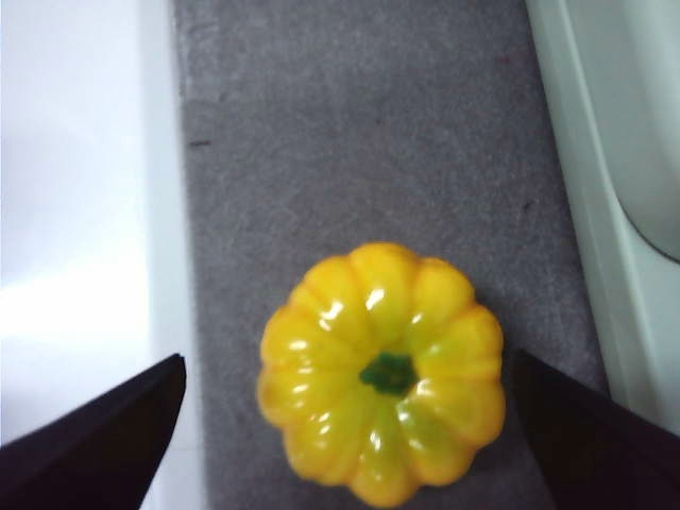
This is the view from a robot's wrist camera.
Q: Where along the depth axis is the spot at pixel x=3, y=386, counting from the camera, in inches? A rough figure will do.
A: about 8 inches
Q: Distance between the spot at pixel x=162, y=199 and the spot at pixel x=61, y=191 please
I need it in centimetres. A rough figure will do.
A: about 4 centimetres
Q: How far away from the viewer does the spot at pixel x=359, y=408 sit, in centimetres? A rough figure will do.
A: about 14 centimetres
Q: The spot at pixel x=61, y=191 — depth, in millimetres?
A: about 207 millimetres
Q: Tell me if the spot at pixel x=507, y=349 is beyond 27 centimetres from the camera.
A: no
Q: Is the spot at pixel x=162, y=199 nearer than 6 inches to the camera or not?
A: no
